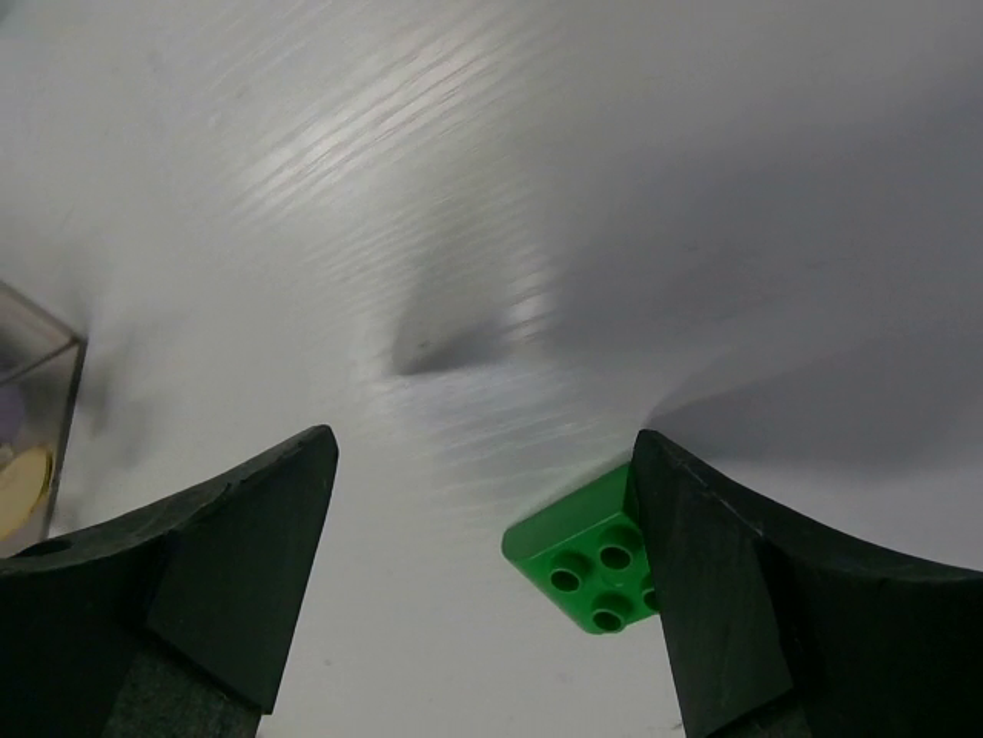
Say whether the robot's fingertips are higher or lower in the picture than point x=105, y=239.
Lower.
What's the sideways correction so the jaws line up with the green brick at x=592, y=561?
Right: 2.8 cm.
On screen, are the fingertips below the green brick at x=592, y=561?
No.
